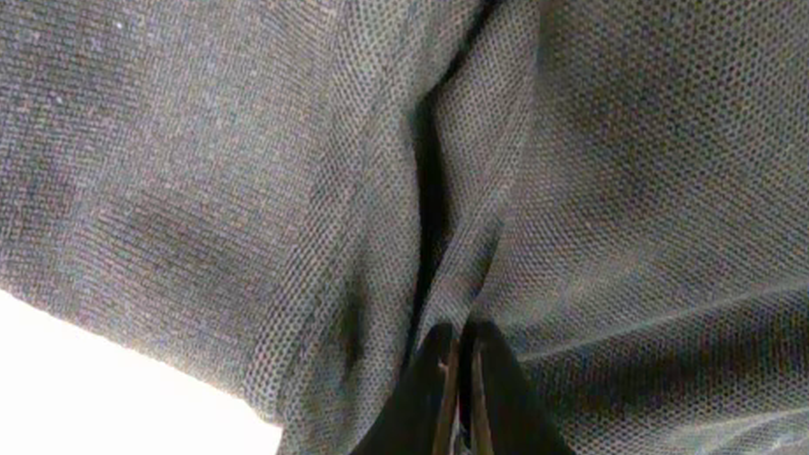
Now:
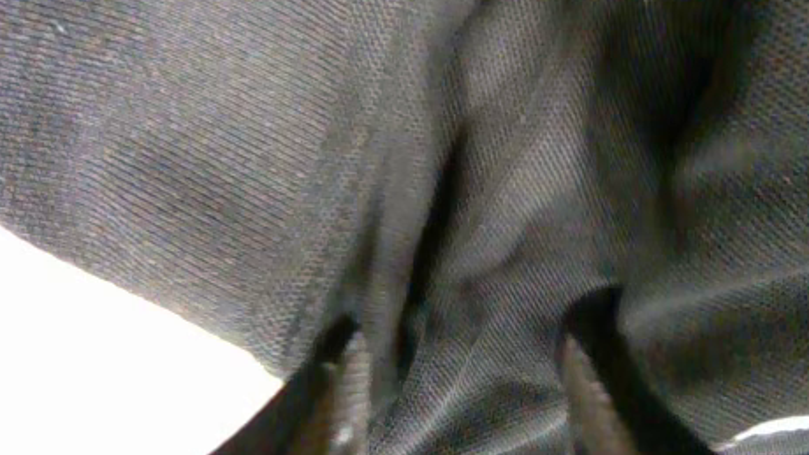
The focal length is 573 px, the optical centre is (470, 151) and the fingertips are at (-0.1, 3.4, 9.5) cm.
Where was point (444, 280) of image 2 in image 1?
[424, 329]
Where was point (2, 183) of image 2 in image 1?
out of view
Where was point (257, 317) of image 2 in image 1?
[252, 364]
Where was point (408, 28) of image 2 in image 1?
[385, 97]
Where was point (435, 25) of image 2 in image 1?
[409, 93]
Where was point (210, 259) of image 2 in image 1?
[205, 310]
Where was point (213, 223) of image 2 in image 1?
[208, 276]
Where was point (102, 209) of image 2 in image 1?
[97, 267]
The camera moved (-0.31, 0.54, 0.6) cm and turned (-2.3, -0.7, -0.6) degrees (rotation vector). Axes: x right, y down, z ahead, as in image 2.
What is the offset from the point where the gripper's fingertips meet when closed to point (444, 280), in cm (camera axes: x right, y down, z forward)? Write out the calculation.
Same point in image 1: (424, 329)
Lens distortion: small
Corrected for the turn = (424, 329) rotated by (2.3, 0.7, 0.6) degrees = (430, 303)
Shift in y = 303 - 280 = 23 px
Pixels from centre = 303 - 151 = 152 px
Depth = (focal length * move down - pixels from centre * move ahead) / shift = (573 * 0.54 - 152 * 0.6) / 23 = (309.42 - 91.2) / 23 = 218.22 / 23 = 9.5 cm
Right of the camera = (x - centre x) * depth / focal length = (444 - 470) * 9.5 / 573 = -0.4 cm
Down from the camera = (y - centre y) * depth / focal length = (280 - 151) * 9.5 / 573 = 2.1 cm
From the fingertips = (right, down, depth) - fingertips = (-0.4, 2.1, 9.5) - (-0.1, 3.4, 9.5) = (-0.3, -1.3, 0.0) cm
Is that point where the fingertips would close? maybe
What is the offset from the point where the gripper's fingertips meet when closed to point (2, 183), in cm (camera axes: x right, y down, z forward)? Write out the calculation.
Same point in image 1: out of view, so can't triangulate
Depth by eye: about 9.0 cm
Right of the camera = (x - centre x) * depth / focal length = (2 - 470) * 9.0 / 573 = -7.4 cm
Down from the camera = (y - centre y) * depth / focal length = (183 - 151) * 9.0 / 573 = 0.5 cm
From the fingertips = (right, down, depth) - fingertips = (-7.4, 0.5, 9.0) - (-0.1, 3.4, 9.5) = (-7.3, -2.9, -0.5) cm
Is that point where the fingertips would close? no
